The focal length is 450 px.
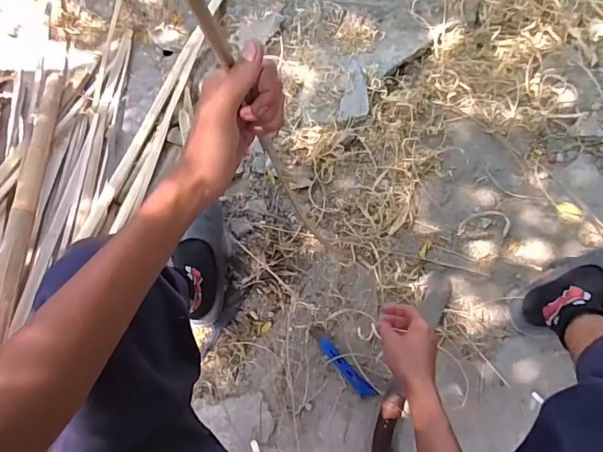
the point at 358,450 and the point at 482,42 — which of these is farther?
the point at 482,42

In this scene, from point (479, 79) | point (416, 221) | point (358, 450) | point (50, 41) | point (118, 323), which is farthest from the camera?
point (50, 41)

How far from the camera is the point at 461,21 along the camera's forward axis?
118.2cm

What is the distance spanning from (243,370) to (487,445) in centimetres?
48.8

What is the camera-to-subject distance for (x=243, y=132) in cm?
41.9

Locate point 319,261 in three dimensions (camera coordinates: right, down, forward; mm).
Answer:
(41, 79, 998)

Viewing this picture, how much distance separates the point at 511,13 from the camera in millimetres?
1186

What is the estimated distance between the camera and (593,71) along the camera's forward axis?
114.5cm

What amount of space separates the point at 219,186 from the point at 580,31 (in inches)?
50.36

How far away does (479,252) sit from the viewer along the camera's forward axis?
98.2 cm

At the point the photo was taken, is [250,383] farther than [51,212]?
No

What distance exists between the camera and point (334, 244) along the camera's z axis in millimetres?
991

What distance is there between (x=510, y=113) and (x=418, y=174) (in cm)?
29.5

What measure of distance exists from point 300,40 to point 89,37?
741 mm

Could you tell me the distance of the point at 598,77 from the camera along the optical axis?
44.85 inches

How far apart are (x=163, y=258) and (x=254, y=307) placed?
606 mm

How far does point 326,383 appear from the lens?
894 millimetres

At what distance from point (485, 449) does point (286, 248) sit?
54.5cm

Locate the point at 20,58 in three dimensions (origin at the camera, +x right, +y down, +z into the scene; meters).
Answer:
(-0.900, -0.536, 1.427)

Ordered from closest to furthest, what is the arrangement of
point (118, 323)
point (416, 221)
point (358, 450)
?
point (118, 323) < point (358, 450) < point (416, 221)

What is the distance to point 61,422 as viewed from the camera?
33.5cm

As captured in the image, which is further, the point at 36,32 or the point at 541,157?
the point at 36,32

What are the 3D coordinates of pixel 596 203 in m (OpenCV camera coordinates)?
(0.665, -0.051, 1.005)
